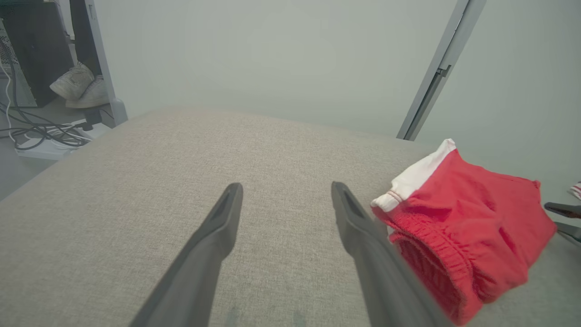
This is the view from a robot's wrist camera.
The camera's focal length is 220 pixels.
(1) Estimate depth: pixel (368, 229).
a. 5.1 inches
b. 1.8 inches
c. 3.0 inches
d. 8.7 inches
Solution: c
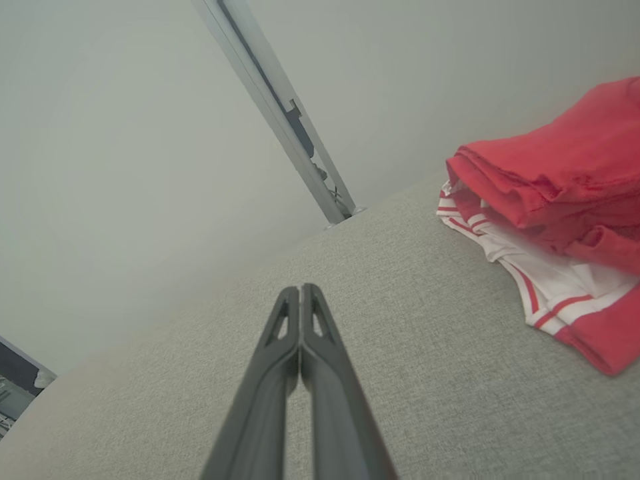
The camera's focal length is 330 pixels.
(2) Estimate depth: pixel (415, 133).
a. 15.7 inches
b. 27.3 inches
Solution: b
